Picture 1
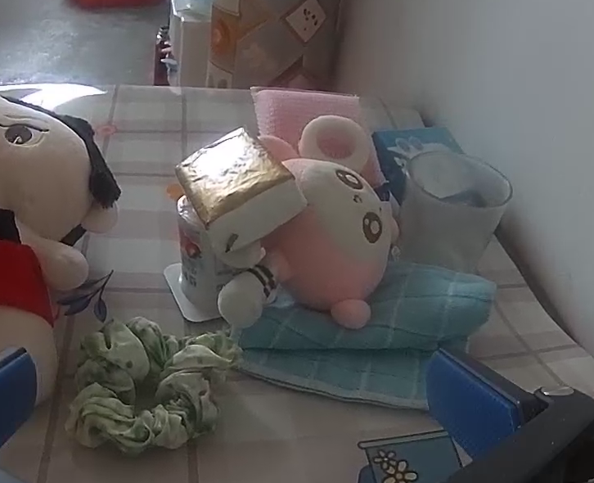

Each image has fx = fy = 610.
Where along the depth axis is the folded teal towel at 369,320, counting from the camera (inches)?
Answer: 13.5
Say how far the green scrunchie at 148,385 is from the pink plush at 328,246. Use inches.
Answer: 4.9
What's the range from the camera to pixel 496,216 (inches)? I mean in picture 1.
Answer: 15.1
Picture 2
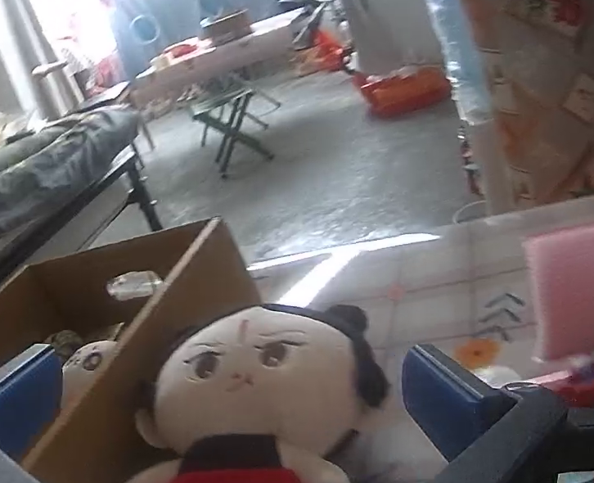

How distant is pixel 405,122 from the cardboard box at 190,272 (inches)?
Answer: 75.8
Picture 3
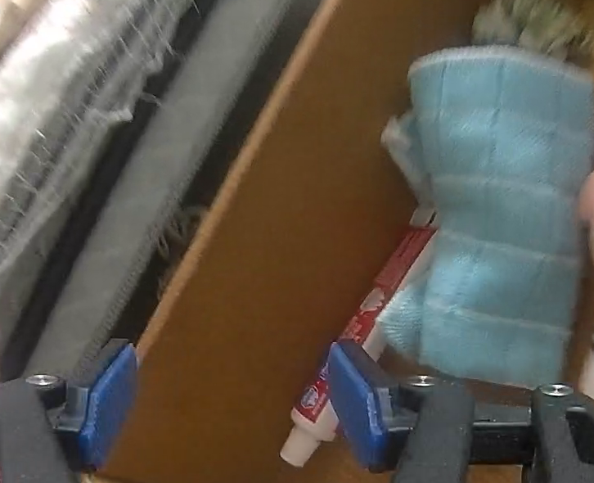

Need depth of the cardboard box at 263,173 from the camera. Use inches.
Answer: 10.8
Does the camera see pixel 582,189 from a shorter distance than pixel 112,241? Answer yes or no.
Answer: Yes
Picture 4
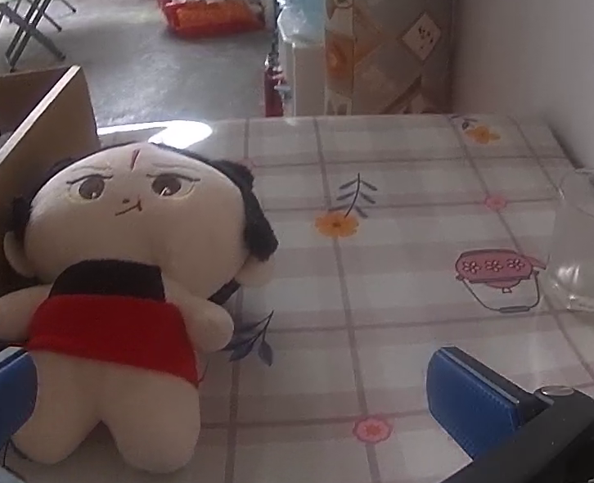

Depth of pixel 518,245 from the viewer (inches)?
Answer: 18.0
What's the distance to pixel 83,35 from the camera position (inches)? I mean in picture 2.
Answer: 149.6
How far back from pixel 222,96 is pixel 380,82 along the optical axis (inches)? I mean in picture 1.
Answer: 6.8
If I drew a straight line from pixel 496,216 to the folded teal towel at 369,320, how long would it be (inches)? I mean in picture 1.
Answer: 4.5
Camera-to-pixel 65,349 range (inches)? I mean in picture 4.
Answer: 11.3
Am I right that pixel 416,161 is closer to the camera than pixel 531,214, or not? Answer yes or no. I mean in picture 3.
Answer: No
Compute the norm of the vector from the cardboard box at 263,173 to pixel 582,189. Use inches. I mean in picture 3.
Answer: 5.6
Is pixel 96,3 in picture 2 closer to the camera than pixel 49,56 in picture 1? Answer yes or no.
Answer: No
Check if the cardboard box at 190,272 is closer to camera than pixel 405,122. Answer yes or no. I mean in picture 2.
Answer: Yes
